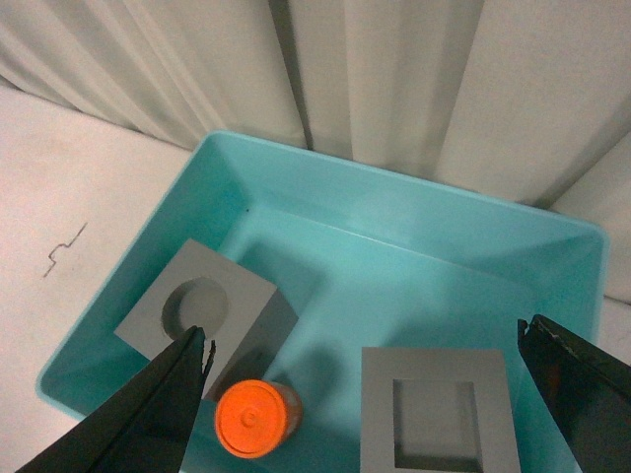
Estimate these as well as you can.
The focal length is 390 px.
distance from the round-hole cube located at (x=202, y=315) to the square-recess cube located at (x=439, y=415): 17.8 cm
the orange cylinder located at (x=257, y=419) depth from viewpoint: 24.6 cm
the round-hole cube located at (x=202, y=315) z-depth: 29.5 cm
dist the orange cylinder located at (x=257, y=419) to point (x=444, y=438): 11.5 cm
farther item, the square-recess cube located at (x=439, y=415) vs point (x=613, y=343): point (x=613, y=343)
